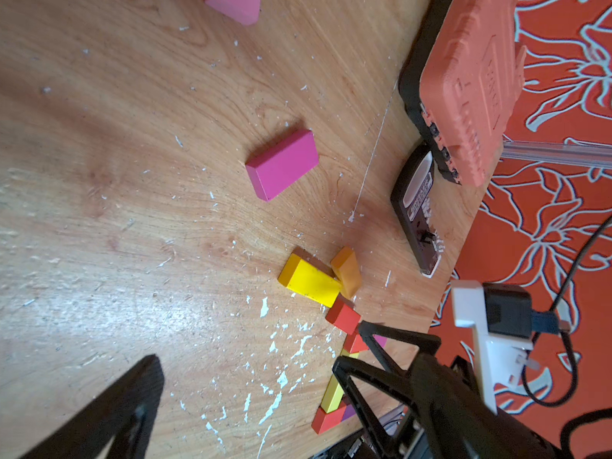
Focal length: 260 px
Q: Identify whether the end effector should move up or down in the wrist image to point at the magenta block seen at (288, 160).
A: Up
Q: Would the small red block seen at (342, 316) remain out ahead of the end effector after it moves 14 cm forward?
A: Yes
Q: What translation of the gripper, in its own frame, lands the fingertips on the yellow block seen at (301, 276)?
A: Right 1.5 cm, down 6.8 cm and forward 13.8 cm
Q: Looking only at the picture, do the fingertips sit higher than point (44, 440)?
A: Yes
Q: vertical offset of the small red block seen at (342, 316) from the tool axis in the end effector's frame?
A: Down 15.8 cm
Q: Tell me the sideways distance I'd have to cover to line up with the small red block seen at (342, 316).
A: Right 7.1 cm
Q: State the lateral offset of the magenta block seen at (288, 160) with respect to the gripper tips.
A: Right 0.2 cm
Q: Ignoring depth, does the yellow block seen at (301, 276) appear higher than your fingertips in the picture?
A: Yes
